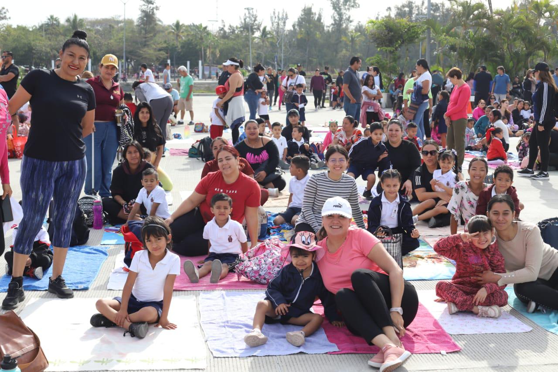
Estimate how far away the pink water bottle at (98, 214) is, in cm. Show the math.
Opposite edges: (97, 199), (97, 229)
True size ≈ 34.3 cm
Size in the image = 229 − 199 = 30 px
Focal length ≈ 610 px
Distance = focal length × true size / size in the image = 610 × 34.3 / 30 = 697.4 cm
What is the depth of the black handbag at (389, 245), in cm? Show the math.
Opposite edges: (375, 230), (403, 266)
True size ≈ 37.2 cm
Size in the image = √((403 − 375)² + (266 − 230)²) = 46 px
Distance = focal length × true size / size in the image = 610 × 37.2 / 46 = 493.3 cm
